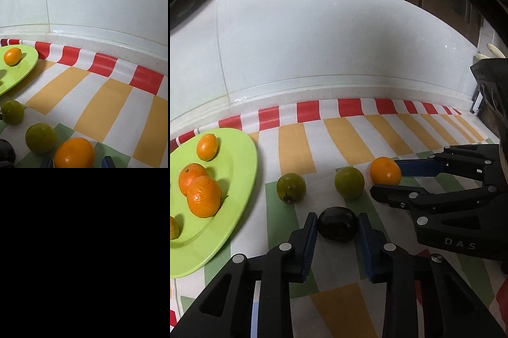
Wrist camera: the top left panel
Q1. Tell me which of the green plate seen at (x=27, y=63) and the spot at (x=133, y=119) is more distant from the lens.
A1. Probably the green plate seen at (x=27, y=63).

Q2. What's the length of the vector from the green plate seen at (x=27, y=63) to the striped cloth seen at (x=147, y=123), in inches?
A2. My estimate is 7.9 inches.

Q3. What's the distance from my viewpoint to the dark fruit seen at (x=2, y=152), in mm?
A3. I'd estimate 101 millimetres.

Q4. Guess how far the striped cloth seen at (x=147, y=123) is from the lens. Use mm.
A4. It's roughly 154 millimetres from the lens.

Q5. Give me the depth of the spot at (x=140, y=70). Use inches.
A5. It's 8.5 inches away.

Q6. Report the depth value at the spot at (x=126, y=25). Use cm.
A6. The depth is 21.5 centimetres.

